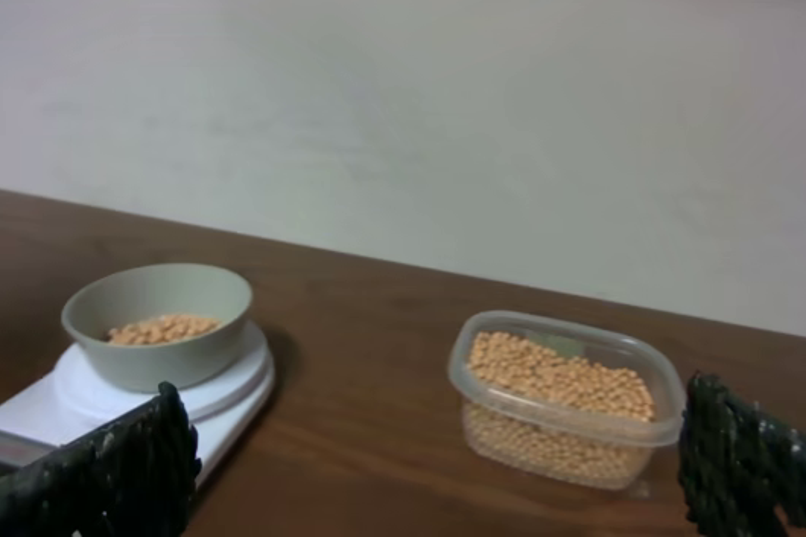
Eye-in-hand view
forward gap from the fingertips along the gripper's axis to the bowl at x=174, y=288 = 283 millimeters
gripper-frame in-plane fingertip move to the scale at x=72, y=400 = left by 237 millimeters, then down by 148 millimeters
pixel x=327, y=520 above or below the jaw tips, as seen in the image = below
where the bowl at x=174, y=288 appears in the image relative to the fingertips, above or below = above
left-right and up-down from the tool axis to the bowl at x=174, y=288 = left by 209 millimeters, then down by 116 millimeters
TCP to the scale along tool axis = 183 millimeters
